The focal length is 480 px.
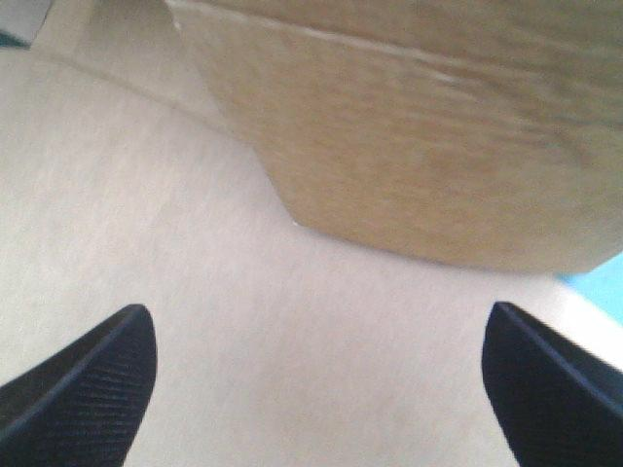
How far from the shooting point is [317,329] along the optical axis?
18.2 centimetres

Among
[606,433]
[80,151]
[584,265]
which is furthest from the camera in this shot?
[80,151]

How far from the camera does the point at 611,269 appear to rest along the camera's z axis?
166mm

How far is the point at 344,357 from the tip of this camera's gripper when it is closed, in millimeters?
60

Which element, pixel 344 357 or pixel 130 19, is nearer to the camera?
pixel 344 357

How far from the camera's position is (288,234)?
0.196 m

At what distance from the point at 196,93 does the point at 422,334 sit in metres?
0.148

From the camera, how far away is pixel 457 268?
0.177 meters

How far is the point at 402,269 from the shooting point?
18.1cm

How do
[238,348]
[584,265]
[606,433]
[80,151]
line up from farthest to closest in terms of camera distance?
[80,151], [238,348], [584,265], [606,433]

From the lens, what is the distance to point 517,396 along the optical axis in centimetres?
10.4

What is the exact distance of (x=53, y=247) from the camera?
0.226 m

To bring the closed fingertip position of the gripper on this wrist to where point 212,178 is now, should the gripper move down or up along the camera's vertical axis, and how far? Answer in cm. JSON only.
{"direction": "up", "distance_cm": 4.6}

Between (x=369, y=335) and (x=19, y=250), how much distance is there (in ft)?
0.560

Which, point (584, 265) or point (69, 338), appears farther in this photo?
point (69, 338)

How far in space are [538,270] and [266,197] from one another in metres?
0.107

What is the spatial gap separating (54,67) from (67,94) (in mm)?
21

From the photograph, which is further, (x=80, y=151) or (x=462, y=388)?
(x=80, y=151)

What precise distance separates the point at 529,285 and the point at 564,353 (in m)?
0.083

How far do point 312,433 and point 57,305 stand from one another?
12.7 centimetres

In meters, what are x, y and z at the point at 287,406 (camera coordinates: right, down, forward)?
(-0.008, 0.071, 0.177)

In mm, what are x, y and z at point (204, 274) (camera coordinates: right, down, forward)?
(-44, 26, 199)

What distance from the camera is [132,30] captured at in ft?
0.819

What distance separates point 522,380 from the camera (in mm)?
102

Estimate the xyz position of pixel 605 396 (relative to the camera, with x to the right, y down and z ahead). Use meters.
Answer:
(0.047, 0.030, 0.078)

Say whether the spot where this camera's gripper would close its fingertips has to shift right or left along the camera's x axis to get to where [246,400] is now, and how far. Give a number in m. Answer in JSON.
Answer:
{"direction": "left", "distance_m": 0.025}

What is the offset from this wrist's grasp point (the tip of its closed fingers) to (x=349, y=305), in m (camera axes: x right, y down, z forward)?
(0.014, 0.003, 0.059)
